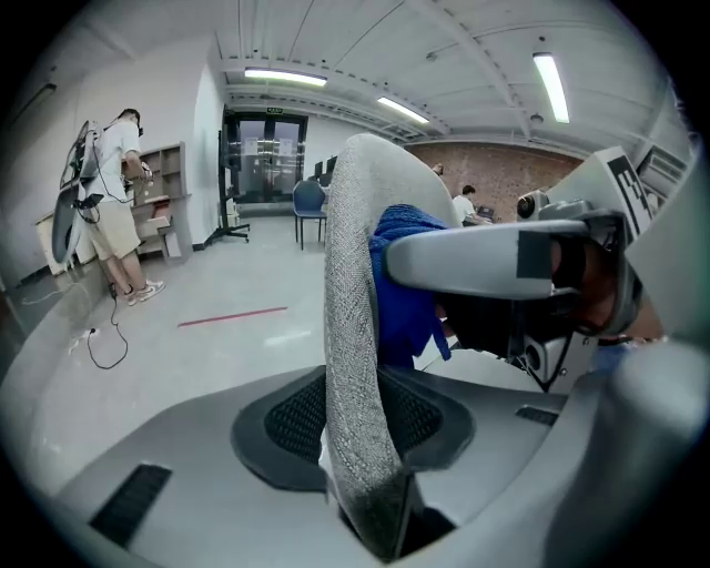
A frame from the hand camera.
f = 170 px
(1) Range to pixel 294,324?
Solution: In camera coordinates, pixel 294,324 has a depth of 38.2 in.
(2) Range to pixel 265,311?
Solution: In camera coordinates, pixel 265,311 has a depth of 40.3 in.
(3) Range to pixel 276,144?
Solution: In camera coordinates, pixel 276,144 has a depth of 131.3 in.
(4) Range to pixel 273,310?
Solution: In camera coordinates, pixel 273,310 has a depth of 41.1 in.
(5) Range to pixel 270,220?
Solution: In camera coordinates, pixel 270,220 has a depth of 137.3 in.
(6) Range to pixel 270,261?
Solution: In camera coordinates, pixel 270,261 has a depth of 65.8 in.
